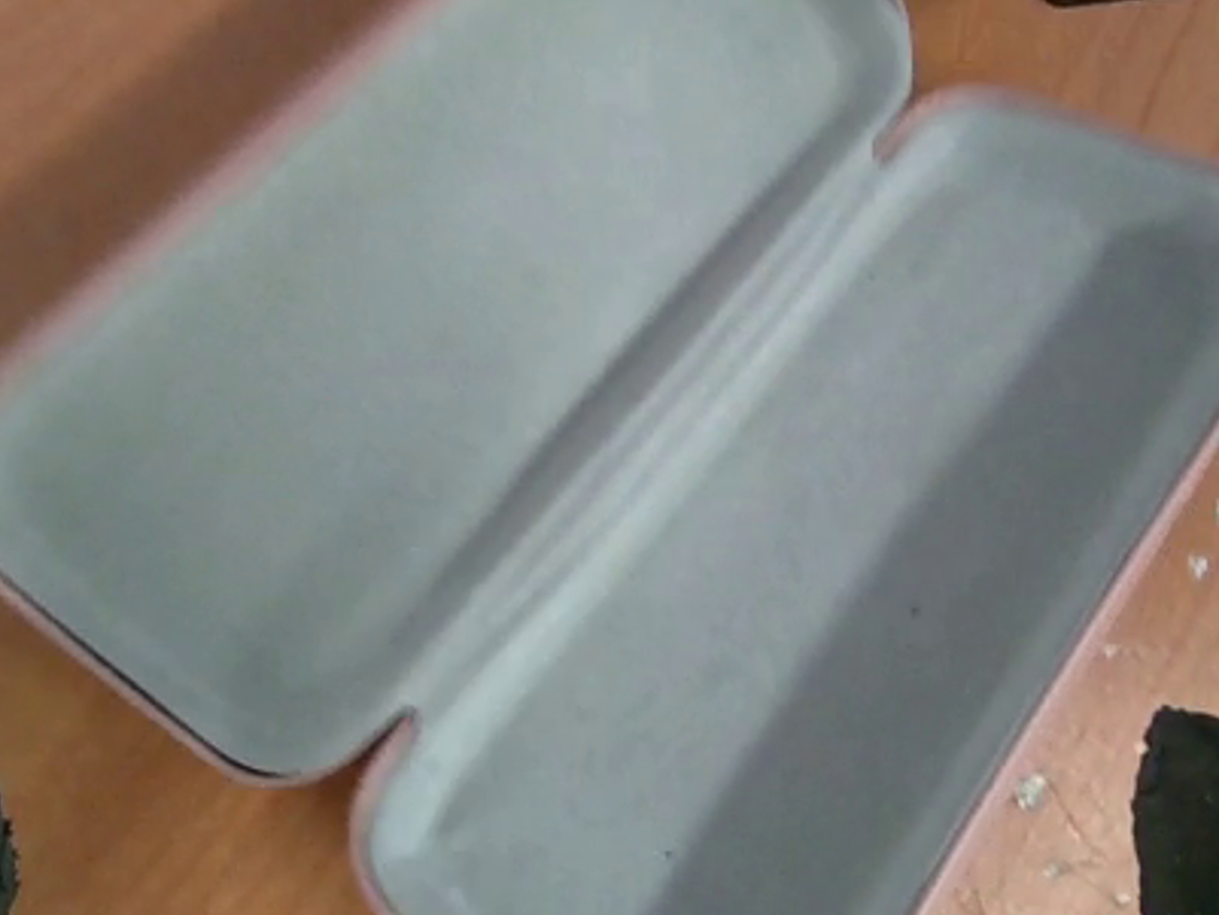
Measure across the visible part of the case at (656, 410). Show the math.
Real size ≈ 12.7 cm
Edge pixels: (299, 99), (1020, 728)
Apparent size = √((1020 - 299)² + (728 - 99)²) = 957 px
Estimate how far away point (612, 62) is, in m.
0.183
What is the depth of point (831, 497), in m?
0.185
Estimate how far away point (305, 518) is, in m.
0.160
